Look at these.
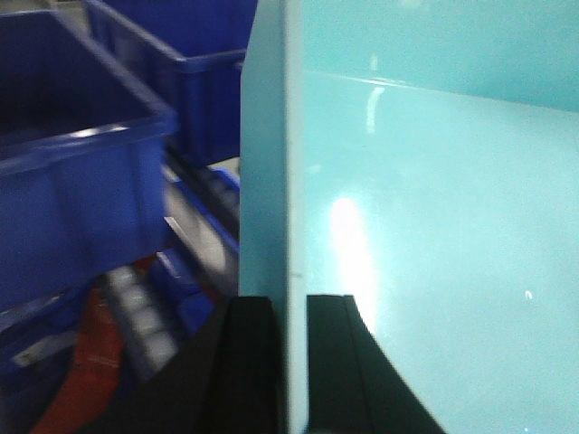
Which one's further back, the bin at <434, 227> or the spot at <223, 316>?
The bin at <434, 227> is the more distant one.
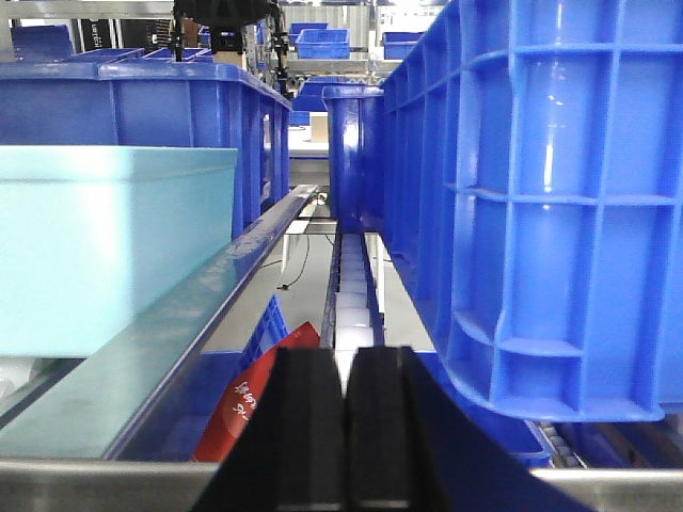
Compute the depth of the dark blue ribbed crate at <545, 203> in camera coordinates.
Its depth is about 7.6 in.
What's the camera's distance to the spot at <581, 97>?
7.3 in, roughly.
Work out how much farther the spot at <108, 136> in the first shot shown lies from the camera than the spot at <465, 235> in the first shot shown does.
by 7.3 in
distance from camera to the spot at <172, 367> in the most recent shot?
Roughly 9.0 in from the viewpoint.
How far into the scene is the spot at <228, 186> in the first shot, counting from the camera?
27.0 in.
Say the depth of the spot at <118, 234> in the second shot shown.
I'd say 10.5 in.
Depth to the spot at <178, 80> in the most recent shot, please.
It's roughly 18.7 in from the lens.
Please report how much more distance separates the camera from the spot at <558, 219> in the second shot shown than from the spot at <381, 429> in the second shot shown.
4.3 in, approximately.
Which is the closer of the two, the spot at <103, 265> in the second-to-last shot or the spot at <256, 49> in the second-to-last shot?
That would be the spot at <256, 49> in the second-to-last shot.
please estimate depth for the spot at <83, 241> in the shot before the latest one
Around 18.1 in.
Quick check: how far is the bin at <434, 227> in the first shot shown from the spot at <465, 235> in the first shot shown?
Somewhere around 0.7 in.
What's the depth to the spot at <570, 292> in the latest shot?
It's 7.9 in away.
